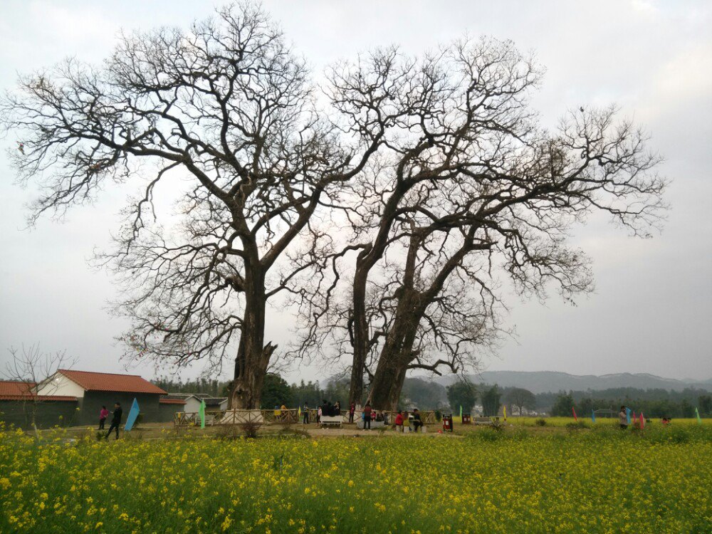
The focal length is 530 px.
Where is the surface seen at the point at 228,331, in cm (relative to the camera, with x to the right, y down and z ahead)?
(-563, 286, 2350)

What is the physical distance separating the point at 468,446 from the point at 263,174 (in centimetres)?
1254

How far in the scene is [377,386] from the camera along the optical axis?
2430 centimetres

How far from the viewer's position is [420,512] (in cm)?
746

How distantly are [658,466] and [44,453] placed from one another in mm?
13349

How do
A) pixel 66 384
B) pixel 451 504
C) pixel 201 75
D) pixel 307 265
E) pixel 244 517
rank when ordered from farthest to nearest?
pixel 66 384, pixel 307 265, pixel 201 75, pixel 451 504, pixel 244 517

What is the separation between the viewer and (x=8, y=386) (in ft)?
108

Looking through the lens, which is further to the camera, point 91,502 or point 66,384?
point 66,384

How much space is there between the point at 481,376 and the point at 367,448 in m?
12.1

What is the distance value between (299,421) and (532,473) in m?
16.2

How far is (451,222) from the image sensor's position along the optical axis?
24922 mm

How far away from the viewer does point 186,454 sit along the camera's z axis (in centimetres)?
878

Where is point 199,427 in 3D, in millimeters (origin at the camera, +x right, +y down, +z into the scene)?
(-6222, 6363, 21016)

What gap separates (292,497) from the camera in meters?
7.12

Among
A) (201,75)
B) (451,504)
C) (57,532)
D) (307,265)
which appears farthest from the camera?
(307,265)

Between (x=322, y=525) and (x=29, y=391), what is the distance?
26.5 ft

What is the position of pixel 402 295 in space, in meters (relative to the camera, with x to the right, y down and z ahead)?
(2.31, 1.43, 26.22)

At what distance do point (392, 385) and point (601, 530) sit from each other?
1640 centimetres

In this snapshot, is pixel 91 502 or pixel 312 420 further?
pixel 312 420

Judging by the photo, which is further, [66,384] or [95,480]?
[66,384]

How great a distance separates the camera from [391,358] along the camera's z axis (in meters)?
24.2

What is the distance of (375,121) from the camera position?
24.3m

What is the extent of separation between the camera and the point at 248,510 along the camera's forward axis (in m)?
6.63
